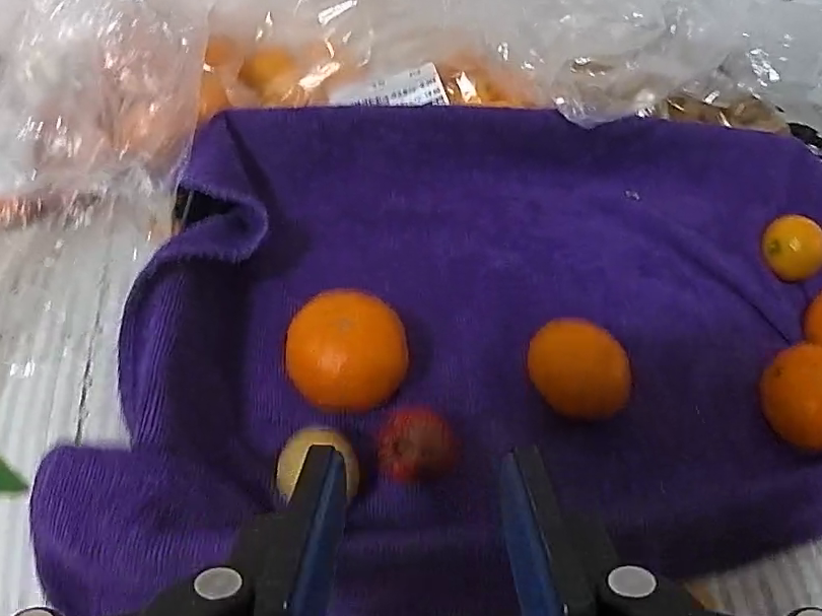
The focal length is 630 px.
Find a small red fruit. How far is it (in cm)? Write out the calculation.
Position in the image: (418, 442)
Endpoints: (378, 444), (457, 444)
Apparent size = 457 − 378 = 79 px
Real size ≈ 2.3 cm
Distance from the camera = focal length × real size ÷ apparent size = 630 × 2.3 ÷ 79 = 18.3 cm
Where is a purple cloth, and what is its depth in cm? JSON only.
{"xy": [515, 232], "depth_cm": 27.4}
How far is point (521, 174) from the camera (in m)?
0.296
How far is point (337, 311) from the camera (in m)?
0.197
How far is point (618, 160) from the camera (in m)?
0.301
